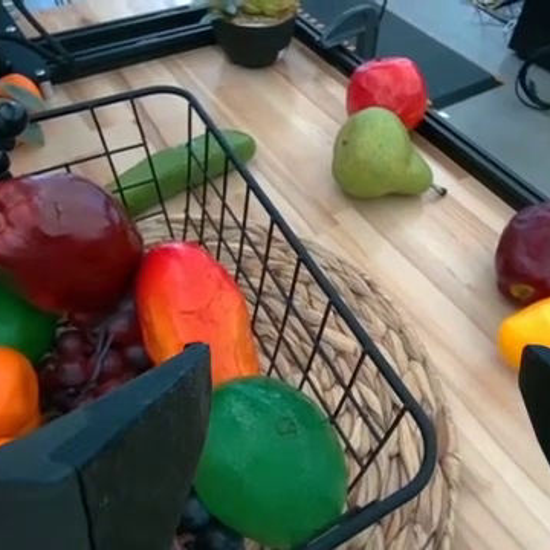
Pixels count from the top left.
Would a small move of the gripper to the camera's left take it farther from the red mango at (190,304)? Return JSON.
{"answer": "no"}

If you read the photo like a line of English text, does the red mango come before or after the middle? Return JSON.
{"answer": "before"}

Ranking the objects by how close they appear to the image's bottom edge, closest first, does the red mango rank above the green round fruit at (272,475)? Return JSON.
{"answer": "no"}

